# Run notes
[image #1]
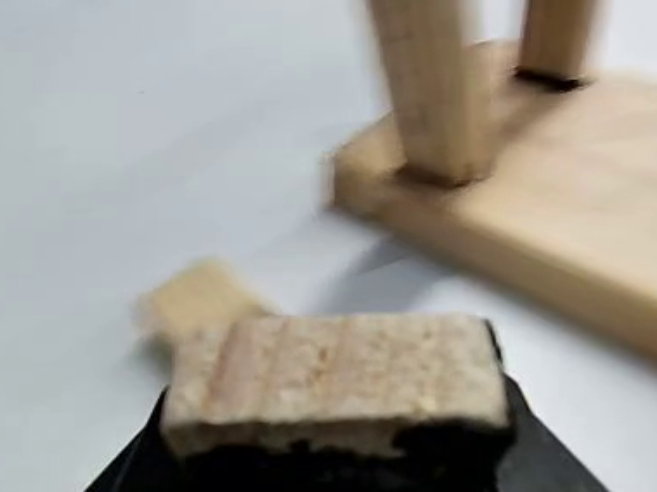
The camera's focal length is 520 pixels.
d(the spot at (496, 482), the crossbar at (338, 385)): 2.3 cm.
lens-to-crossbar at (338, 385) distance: 5.5 cm.
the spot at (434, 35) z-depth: 17.9 cm.
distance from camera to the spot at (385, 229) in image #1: 24.1 cm.
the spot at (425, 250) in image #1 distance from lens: 22.9 cm.
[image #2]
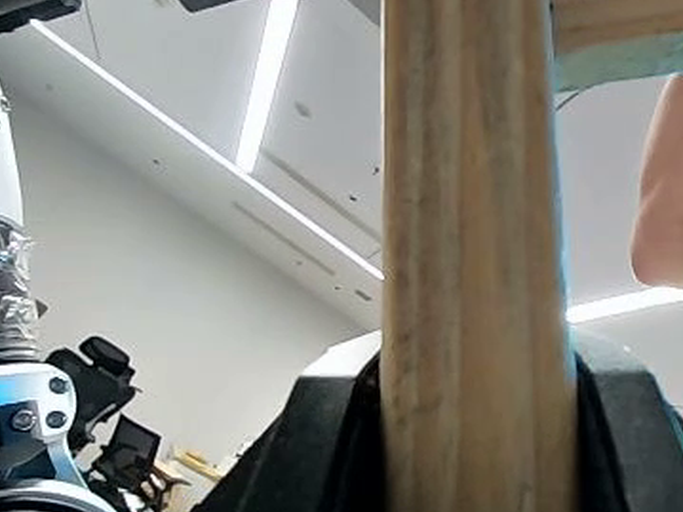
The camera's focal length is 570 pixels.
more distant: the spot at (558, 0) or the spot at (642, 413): The spot at (558, 0).
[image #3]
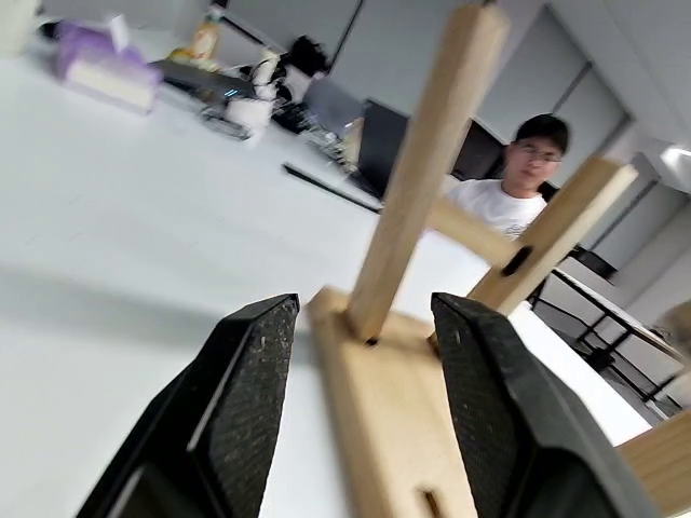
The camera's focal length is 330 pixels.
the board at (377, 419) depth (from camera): 18.2 cm.
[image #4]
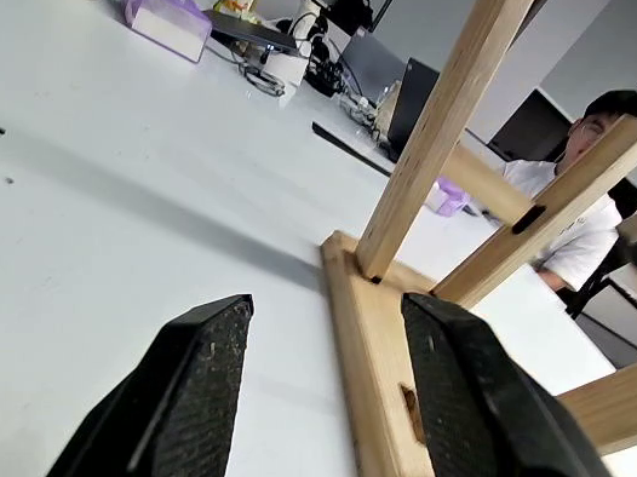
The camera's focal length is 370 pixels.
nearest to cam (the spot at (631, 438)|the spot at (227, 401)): The spot at (227, 401).
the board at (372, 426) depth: 17.4 cm.
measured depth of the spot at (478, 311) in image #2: 6.7 cm.
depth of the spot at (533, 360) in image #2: 6.4 cm.
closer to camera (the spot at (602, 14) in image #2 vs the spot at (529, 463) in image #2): The spot at (529, 463) in image #2.
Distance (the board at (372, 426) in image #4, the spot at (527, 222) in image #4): 20.7 cm.
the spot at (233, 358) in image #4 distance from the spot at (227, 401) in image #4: 1.0 cm.
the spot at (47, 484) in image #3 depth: 10.3 cm.
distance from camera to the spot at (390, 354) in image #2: 7.0 cm.
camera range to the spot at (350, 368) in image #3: 20.6 cm.
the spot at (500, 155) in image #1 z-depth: 23.9 cm.
